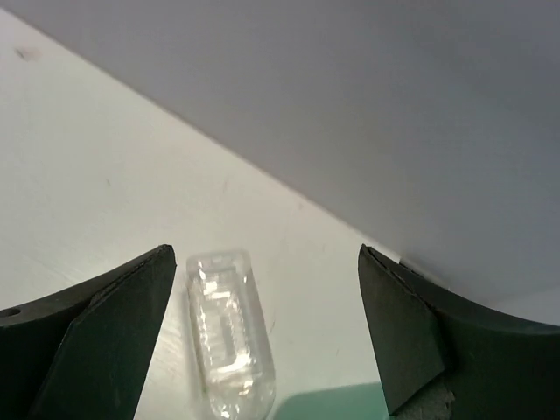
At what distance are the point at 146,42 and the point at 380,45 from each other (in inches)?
13.23

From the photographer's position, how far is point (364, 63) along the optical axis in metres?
0.388

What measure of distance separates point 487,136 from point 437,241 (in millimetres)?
213

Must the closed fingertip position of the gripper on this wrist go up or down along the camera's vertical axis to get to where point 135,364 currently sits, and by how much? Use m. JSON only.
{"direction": "down", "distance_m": 0.032}

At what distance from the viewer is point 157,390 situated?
1.332ft

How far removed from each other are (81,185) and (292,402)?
1.357 ft

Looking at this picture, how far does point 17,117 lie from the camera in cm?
49.0

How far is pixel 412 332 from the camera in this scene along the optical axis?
3.48 inches

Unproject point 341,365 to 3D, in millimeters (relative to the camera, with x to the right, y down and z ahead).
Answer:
(89, 219, 497)

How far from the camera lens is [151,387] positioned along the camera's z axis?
1.331ft

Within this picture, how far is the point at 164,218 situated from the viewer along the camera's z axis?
50.1 centimetres

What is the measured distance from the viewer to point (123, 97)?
56.6cm

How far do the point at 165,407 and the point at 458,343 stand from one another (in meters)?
0.428

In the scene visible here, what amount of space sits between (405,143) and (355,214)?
17.4 centimetres

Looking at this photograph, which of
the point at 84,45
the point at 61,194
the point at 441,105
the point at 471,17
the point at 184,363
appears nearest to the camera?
the point at 471,17

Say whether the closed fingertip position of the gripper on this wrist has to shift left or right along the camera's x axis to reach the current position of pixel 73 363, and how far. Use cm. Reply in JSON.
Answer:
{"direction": "left", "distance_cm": 4.2}

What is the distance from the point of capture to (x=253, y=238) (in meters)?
0.537

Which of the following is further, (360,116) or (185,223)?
(185,223)

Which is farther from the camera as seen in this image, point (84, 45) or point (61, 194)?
point (84, 45)

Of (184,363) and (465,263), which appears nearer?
(184,363)

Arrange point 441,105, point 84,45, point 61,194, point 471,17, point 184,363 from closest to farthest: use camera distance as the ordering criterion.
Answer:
point 471,17
point 441,105
point 184,363
point 61,194
point 84,45

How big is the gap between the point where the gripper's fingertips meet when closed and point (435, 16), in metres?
0.313

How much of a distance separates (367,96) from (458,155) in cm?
13.5

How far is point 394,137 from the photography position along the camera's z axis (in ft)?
1.458

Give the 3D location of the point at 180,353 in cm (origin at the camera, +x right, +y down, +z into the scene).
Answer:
(-12.6, 17.6, 43.2)

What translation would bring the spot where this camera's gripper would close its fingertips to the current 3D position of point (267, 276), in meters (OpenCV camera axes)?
(-0.013, 0.076, 0.368)

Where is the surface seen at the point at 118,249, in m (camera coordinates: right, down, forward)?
(-0.218, 0.047, 0.460)
